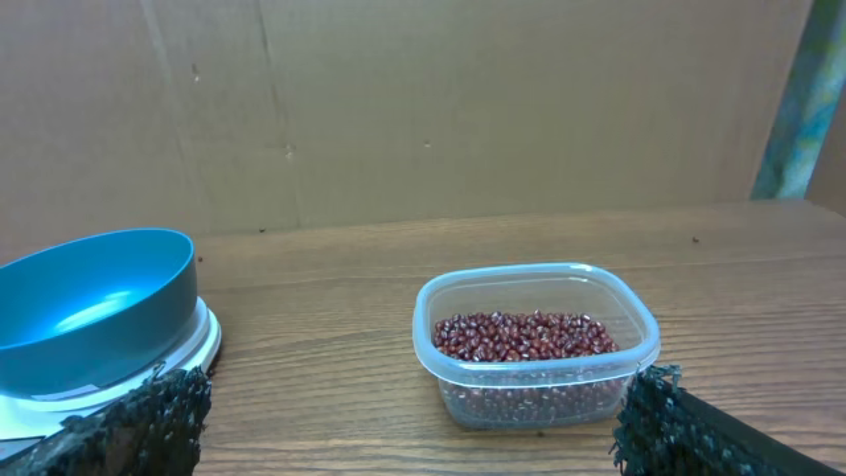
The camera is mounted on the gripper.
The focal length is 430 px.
Q: By how much, and which way, is the blue bowl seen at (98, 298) off to the side of the gripper?
A) 0.299 m left
B) 0.299 m right
A: A) 0.299 m left
Q: The scale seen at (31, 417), relative to the gripper: left side or right side?
A) left
B) right
A: A) left
Q: How far above or below the gripper's pointing line is the scale in the wrist camera image?
A) 0.175 m down
B) 0.175 m up
A: A) 0.175 m down
Q: What forward distance along the gripper's pointing direction separates the fingertips from the scale?
A) 0.307 m
B) 0.151 m
A: B) 0.151 m
Q: If the hand keeps moving straight where it points, how far until the fingertips are level with the blue bowl?
A) 0.066 m
B) 0.260 m
C) 0.131 m
D) 0.515 m
A: B) 0.260 m
